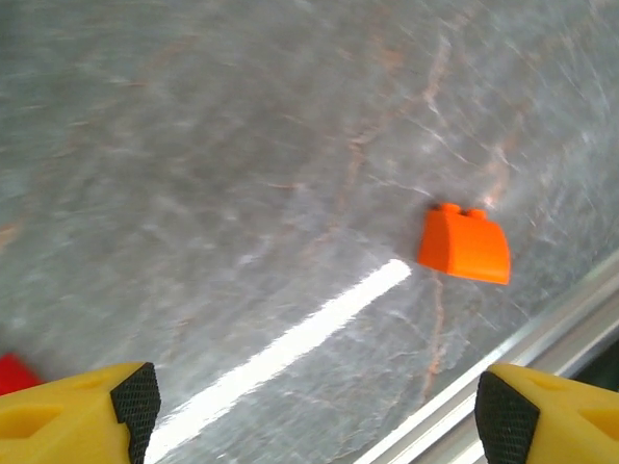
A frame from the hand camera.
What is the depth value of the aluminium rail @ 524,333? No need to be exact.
about 234 mm
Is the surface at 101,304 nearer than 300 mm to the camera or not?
yep
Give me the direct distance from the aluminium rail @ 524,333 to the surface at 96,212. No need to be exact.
about 234 mm
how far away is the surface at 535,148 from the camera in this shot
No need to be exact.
about 225 mm
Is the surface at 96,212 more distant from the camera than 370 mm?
nope
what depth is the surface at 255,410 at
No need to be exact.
about 202 mm
